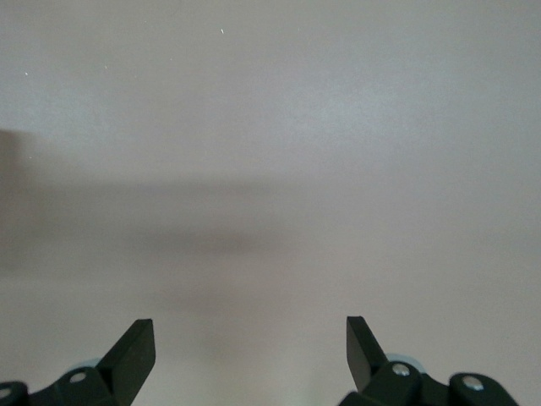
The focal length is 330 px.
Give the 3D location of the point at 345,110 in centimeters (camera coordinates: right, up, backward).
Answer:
(11.5, 14.9, -51.8)

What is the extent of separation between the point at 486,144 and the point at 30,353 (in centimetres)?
91.6

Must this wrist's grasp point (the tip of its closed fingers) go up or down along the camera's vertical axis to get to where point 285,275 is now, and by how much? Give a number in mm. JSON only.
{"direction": "down", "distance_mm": 66}

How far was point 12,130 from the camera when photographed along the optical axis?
1.825 ft

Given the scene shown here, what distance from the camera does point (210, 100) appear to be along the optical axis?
0.53 m

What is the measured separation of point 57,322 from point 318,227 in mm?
530

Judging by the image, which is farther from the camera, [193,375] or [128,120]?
[193,375]

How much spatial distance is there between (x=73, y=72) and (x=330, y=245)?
51.5 centimetres

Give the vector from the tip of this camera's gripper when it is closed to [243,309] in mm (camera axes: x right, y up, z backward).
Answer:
(-43, -133, -432)

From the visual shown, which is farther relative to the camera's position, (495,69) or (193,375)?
(193,375)

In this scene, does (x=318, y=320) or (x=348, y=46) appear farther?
(x=318, y=320)

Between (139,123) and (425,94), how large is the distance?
0.46m

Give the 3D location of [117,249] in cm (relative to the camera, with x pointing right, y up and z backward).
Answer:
(-27.9, -8.2, -58.8)

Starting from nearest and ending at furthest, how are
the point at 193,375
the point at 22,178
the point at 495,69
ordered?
the point at 495,69, the point at 22,178, the point at 193,375

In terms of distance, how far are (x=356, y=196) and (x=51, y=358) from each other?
2.177 ft

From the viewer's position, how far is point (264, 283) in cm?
58.3

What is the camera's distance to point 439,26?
19.17 inches

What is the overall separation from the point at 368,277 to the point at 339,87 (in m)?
0.32

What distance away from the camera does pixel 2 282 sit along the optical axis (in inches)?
24.15

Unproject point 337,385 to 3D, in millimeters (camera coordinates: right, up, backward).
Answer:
(123, -343, -615)

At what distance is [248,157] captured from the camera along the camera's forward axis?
542 millimetres

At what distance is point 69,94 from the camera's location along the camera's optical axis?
0.54 meters

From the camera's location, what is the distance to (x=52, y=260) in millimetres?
600

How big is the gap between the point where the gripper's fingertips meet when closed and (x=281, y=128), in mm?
409

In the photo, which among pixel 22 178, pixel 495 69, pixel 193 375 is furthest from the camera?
pixel 193 375

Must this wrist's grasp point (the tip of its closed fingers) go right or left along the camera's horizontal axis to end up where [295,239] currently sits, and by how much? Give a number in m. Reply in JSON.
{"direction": "right", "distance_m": 0.050}

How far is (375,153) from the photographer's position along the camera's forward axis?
529 mm
